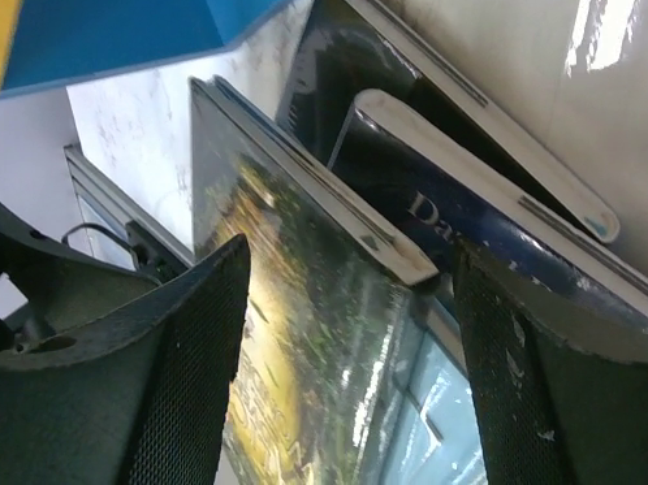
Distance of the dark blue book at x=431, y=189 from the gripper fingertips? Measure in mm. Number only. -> 38
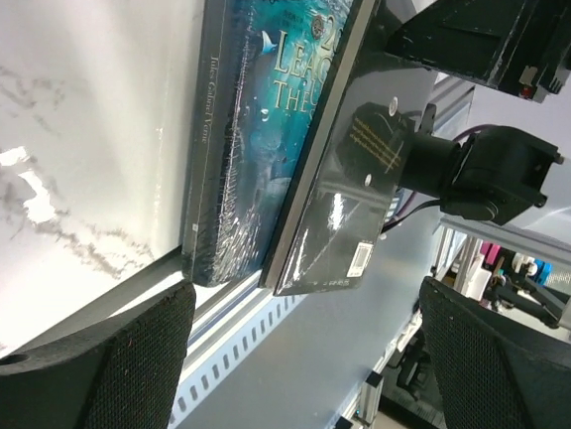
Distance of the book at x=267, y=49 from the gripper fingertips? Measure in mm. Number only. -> 121
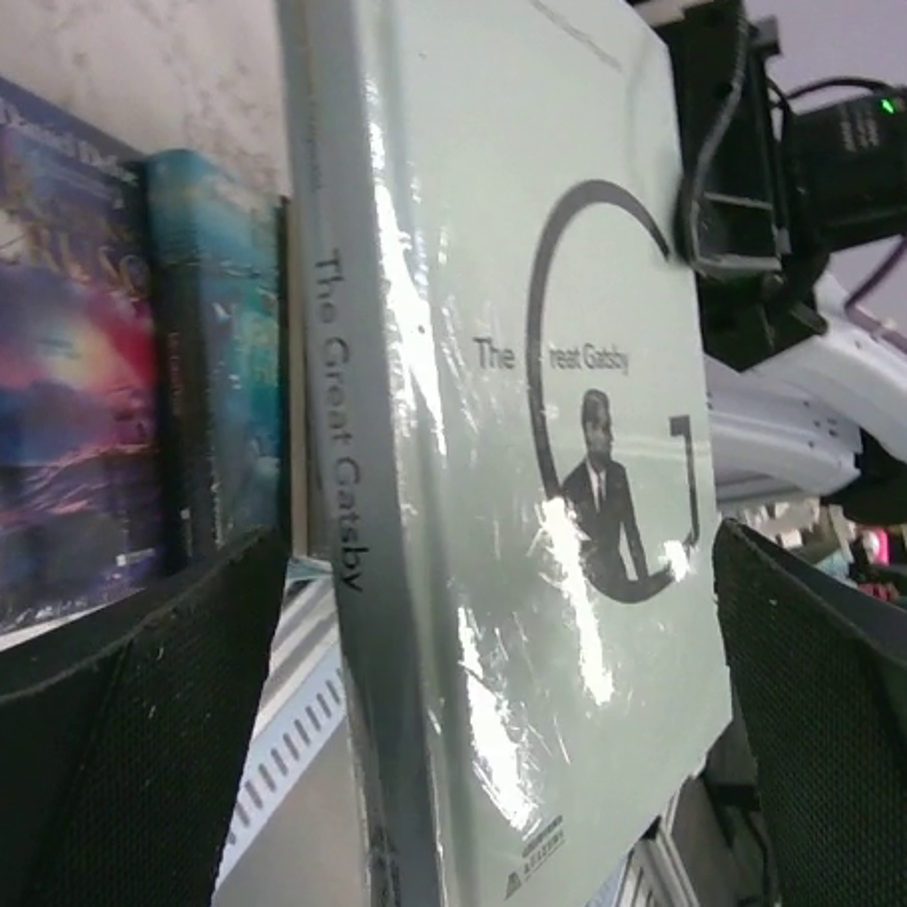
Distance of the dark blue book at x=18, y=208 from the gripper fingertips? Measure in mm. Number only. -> 265
